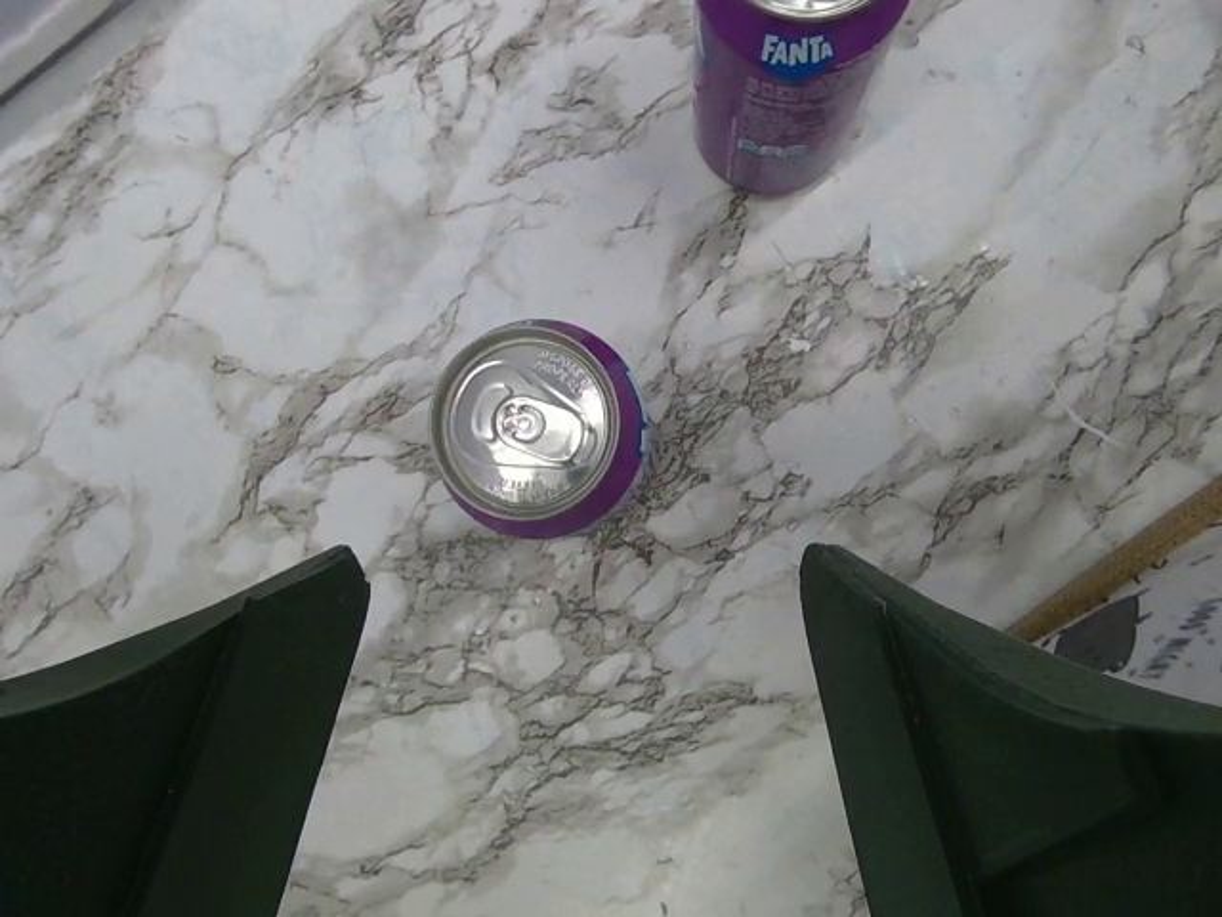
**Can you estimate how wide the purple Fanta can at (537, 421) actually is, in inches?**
2.3in

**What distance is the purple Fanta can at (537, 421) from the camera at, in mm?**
207mm

